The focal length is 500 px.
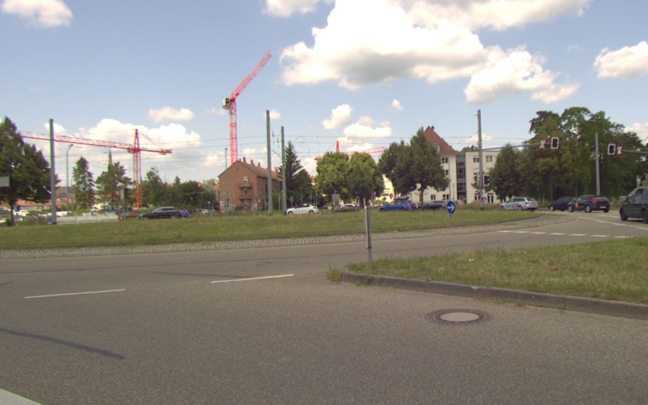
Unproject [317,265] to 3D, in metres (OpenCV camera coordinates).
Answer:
(-0.10, 1.31, 10.87)

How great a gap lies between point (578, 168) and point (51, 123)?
5856 centimetres

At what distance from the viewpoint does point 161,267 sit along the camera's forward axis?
1202cm

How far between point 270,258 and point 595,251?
7426 mm

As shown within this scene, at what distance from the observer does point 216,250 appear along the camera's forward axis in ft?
50.3

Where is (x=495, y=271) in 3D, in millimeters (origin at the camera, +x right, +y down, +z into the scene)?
(2618, 1033, 7476)

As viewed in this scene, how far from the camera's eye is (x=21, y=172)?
2885 inches

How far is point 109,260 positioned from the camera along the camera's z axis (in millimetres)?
13979

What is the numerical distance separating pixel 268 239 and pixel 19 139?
72509 millimetres

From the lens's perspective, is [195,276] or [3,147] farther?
[3,147]

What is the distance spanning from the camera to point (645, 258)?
25.2 ft

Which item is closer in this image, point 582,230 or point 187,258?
point 187,258

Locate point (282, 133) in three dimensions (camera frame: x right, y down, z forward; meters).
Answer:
(-3.99, -6.69, 50.45)

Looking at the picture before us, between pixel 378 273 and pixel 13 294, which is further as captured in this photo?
pixel 13 294

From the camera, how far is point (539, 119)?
6775 cm

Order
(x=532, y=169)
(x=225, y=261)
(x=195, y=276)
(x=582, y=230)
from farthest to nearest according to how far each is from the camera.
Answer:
(x=532, y=169)
(x=582, y=230)
(x=225, y=261)
(x=195, y=276)

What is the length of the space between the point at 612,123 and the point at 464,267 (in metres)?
78.0

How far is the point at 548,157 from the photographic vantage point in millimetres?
60763

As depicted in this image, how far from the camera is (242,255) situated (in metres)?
13.8

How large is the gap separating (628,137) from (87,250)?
262 ft

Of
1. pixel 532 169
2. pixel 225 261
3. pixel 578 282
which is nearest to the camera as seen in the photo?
pixel 578 282

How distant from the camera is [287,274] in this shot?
9.86m

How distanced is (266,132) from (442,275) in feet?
116
